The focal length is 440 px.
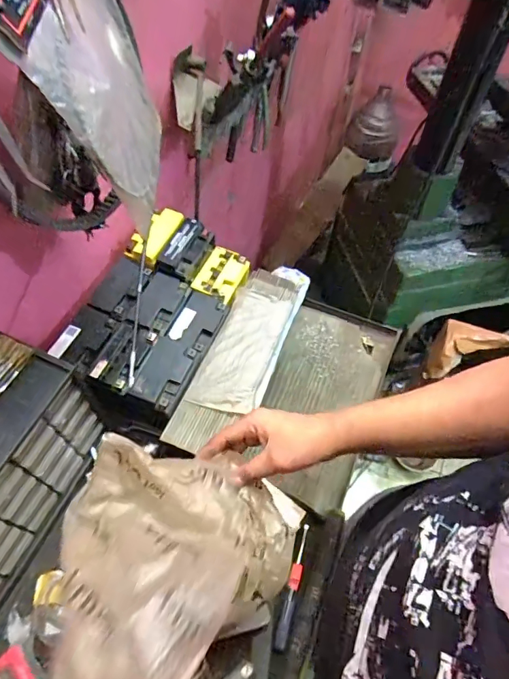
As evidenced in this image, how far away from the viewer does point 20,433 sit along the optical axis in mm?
502

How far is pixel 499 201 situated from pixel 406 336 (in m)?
0.464

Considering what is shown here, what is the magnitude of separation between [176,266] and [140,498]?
44.2cm

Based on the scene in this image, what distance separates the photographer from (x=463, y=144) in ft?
3.494

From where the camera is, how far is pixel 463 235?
1190 millimetres

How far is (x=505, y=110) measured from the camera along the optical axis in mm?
1111

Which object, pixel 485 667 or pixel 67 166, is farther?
pixel 67 166

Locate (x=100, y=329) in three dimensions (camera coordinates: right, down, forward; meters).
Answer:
(-0.244, -0.016, 0.699)

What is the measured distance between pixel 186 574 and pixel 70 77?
404 mm

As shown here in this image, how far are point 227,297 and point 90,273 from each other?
8.82 inches

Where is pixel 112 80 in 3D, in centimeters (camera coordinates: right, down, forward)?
(-13.5, -24.7, 42.1)

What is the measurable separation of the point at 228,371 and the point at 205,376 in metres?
0.037

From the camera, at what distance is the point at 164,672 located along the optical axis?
0.286 metres

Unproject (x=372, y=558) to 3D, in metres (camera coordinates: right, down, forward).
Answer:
(0.097, 0.181, 0.368)

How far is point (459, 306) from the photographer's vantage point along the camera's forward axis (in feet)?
4.329

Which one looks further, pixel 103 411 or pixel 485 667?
pixel 103 411

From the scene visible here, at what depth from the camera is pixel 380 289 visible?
4.096ft

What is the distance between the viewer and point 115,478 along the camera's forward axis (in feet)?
1.322

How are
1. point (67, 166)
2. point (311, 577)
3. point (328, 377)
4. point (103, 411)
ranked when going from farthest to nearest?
point (328, 377)
point (103, 411)
point (311, 577)
point (67, 166)

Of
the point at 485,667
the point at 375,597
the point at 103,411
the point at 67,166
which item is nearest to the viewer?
the point at 485,667

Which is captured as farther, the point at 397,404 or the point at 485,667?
the point at 397,404

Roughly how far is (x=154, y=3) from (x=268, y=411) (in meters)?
0.896

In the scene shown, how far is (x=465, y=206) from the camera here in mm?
1174
